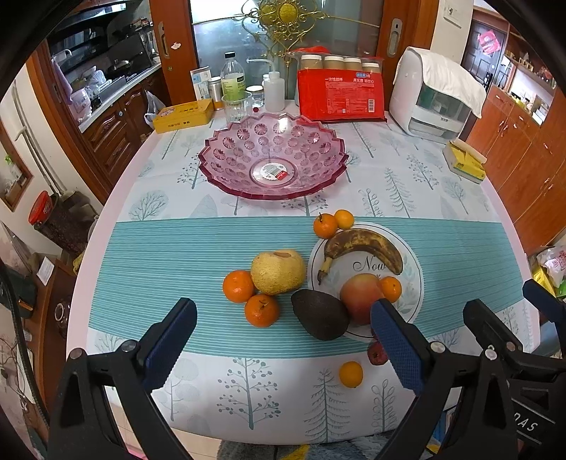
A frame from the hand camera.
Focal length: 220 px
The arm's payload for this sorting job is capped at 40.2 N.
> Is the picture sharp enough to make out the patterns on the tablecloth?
Yes, the image is clear and the little tree drawings are easy to see.
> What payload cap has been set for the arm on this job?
40.2 N
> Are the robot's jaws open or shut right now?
The jaws look open, with a wide gap between the parts on each side.
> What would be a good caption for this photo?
A robot gripper reaches over a dining table scattered with colourful fruit.
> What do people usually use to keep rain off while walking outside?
An umbrella
> What's the distance to the white appliance at (430, 96) from the camera position? Use a full sentence.
The white appliance at (430, 96) appears at a camera distance of 0.408 m.
> How much is the width of the dark avocado at (320, 318)? Use a full sentence.
The width of the dark avocado at (320, 318) is 0.056 m.
